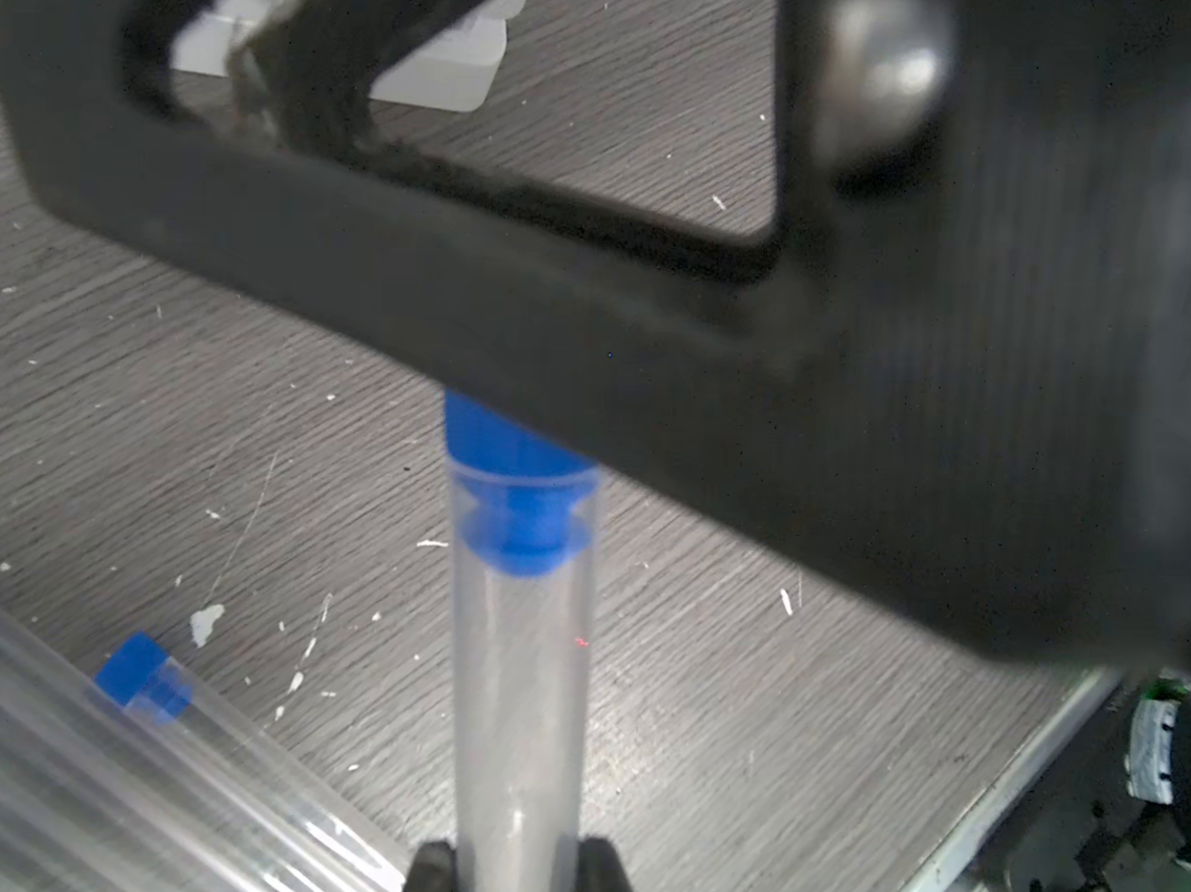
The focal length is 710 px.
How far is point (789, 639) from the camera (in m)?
0.24
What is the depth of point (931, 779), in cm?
25.3
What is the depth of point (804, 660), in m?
0.24
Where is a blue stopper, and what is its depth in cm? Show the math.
Position in the image: (129, 681)
Edges: (114, 652), (178, 715)
Span in the image = sqrt((178 - 114)^2 + (715 - 652)^2) = 90 px
Physical span: about 2.2 cm
Distance = focal length * physical span / span in the image = 710 * 2.2 / 90 = 17.4 cm
